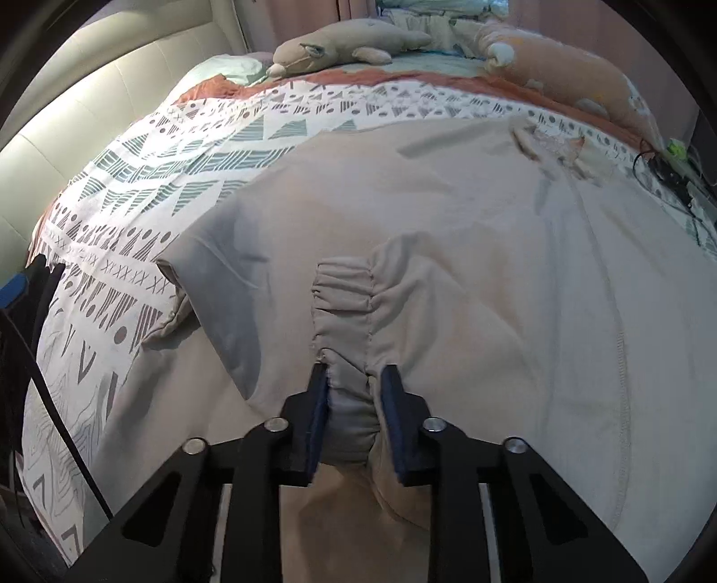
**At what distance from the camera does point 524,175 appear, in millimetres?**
234

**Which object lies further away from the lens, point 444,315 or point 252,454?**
point 444,315

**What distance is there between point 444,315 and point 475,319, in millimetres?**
18

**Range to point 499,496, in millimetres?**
53

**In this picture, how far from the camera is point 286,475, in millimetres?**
62

